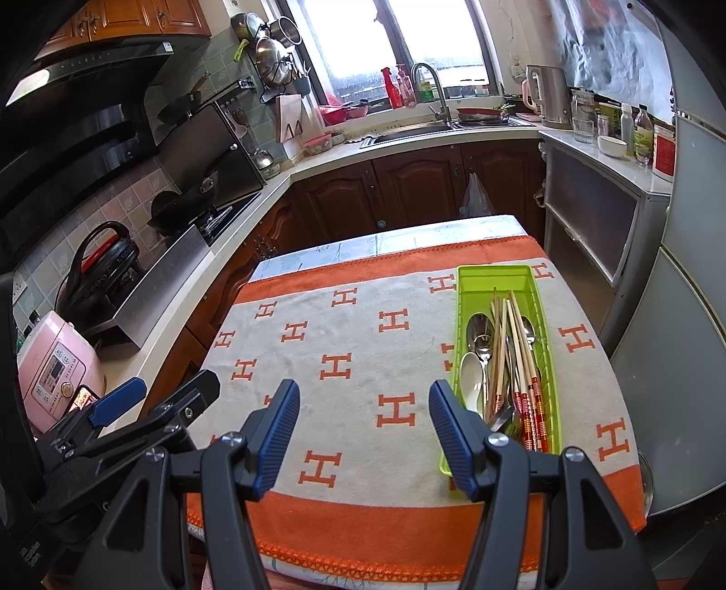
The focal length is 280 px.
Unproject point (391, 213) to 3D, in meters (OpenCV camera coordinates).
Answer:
(0.121, -0.430, 1.151)

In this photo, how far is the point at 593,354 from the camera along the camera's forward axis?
0.890 feet

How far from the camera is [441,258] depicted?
19.65 inches

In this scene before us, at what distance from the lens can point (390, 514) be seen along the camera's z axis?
230mm

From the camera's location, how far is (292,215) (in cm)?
107.5

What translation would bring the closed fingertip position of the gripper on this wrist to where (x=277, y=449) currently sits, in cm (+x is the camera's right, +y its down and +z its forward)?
(-3.1, 1.1, -4.4)

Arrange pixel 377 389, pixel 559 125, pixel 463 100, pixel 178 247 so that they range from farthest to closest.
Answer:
pixel 463 100
pixel 559 125
pixel 178 247
pixel 377 389

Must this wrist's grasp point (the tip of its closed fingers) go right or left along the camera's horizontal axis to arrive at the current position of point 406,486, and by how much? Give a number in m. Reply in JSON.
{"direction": "right", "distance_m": 0.044}

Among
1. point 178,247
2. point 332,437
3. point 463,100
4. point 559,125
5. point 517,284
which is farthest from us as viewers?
point 463,100

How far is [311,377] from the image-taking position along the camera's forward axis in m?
0.392

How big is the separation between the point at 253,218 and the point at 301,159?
27.12 inches

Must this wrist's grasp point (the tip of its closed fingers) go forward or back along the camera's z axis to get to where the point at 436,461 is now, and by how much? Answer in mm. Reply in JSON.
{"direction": "forward", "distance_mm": 130}

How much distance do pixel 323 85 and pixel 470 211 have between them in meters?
1.185

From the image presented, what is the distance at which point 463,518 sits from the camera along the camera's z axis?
0.205 meters

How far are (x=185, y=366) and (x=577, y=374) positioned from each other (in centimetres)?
70.1

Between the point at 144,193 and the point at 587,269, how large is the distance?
5.801 feet

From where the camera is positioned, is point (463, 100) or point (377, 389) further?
point (463, 100)

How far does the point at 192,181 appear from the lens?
0.972 metres

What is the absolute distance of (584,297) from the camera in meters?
0.785

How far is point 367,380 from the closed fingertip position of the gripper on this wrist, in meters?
0.239

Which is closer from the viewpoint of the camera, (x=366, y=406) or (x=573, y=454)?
(x=573, y=454)

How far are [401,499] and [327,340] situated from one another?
0.873 ft

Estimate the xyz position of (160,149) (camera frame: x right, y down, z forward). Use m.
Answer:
(-0.907, -0.730, 0.825)

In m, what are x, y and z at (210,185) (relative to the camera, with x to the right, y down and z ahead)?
(-0.510, -0.423, 0.751)

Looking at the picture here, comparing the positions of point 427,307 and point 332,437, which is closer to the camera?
point 332,437

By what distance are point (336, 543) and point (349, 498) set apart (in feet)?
0.186

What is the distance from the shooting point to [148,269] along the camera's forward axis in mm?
478
